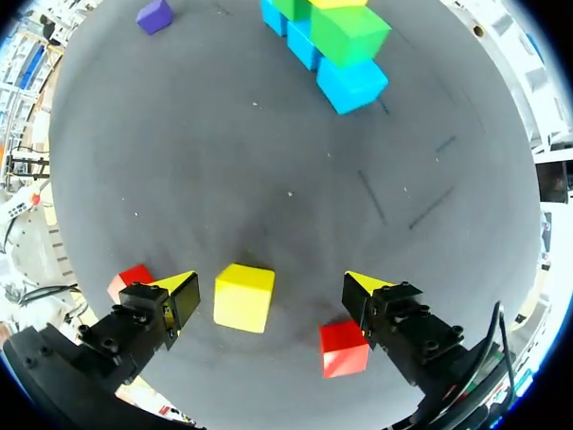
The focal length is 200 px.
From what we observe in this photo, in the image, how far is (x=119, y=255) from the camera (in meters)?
0.132

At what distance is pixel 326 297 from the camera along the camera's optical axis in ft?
0.424

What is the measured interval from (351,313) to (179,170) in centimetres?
14.1

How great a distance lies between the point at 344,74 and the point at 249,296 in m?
0.130

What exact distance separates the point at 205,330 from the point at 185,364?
0.225 ft

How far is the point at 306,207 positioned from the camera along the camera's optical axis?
124mm

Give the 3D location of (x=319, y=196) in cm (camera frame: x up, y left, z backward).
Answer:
(1.1, -2.1, -12.3)

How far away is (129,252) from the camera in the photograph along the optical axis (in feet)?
0.431

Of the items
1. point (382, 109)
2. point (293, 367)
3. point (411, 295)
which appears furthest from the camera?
point (293, 367)

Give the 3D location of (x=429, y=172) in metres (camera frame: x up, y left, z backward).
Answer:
(0.029, -0.106, -0.118)

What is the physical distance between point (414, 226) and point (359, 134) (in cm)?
7.6

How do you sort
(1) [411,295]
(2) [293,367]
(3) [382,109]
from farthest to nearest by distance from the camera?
1. (2) [293,367]
2. (3) [382,109]
3. (1) [411,295]

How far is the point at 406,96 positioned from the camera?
113 mm

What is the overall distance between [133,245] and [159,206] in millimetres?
48

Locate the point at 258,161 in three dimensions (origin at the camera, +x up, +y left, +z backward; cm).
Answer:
(3.3, 1.8, -12.2)

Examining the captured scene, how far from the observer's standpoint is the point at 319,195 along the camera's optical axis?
123 millimetres

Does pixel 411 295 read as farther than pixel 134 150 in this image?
No

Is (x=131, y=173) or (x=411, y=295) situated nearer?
(x=411, y=295)

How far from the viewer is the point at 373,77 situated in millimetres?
85

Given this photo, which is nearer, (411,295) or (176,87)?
(411,295)

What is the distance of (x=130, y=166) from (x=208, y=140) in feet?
0.253

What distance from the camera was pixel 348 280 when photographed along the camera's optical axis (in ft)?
0.331

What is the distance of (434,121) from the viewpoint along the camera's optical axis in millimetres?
114
